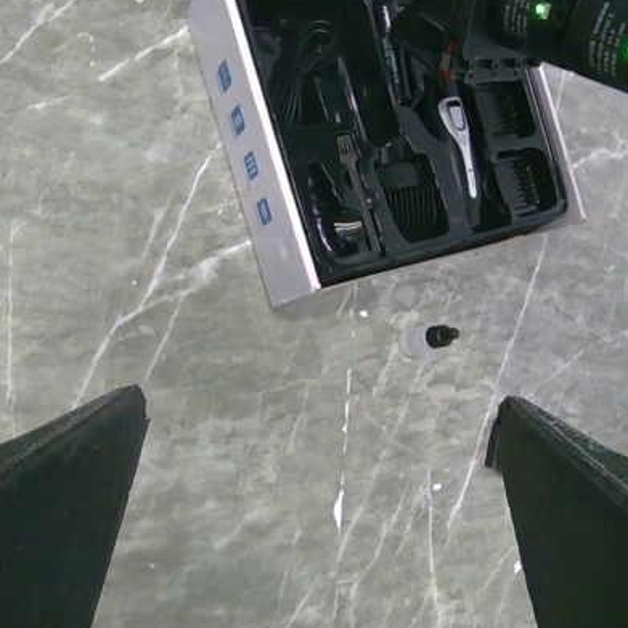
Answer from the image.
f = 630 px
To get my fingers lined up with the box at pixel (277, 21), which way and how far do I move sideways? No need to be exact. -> Roughly 5 centimetres left for the box at pixel (277, 21).
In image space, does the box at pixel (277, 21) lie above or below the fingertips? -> In the photo, the box at pixel (277, 21) is above the fingertips.
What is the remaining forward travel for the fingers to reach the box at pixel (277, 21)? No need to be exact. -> It's 36 centimetres.
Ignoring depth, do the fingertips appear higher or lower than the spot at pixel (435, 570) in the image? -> The fingertips are higher in the image.
